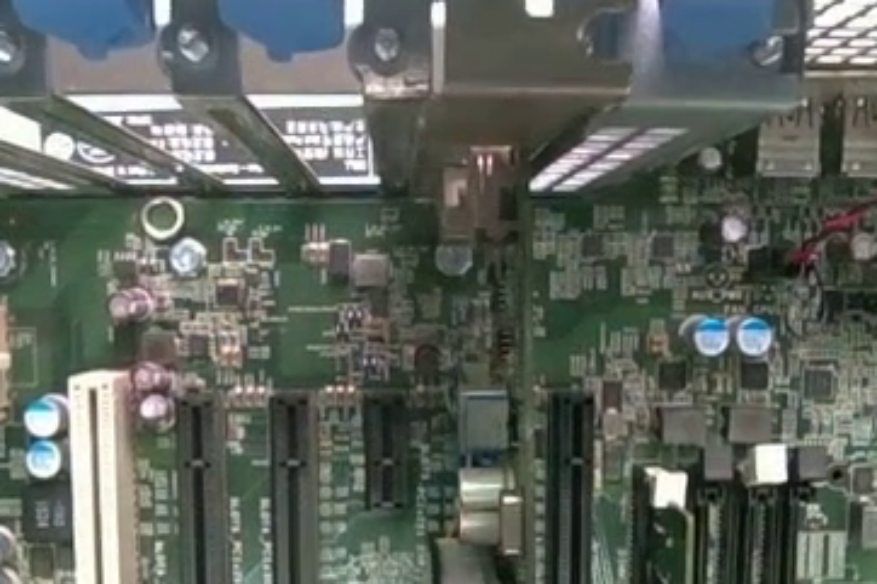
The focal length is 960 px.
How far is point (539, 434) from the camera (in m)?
0.21
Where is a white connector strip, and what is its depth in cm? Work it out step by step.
Pixel: (100, 393)
Opposite edges: (77, 571), (137, 569)
Size in pixels = √((137 - 77)² + (571 - 569)²) = 60 px
True size ≈ 1.3 cm
Depth = focal length · true size / size in pixels = 960 · 1.3 / 60 = 20.8 cm
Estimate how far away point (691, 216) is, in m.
0.21
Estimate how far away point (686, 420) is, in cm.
21.2
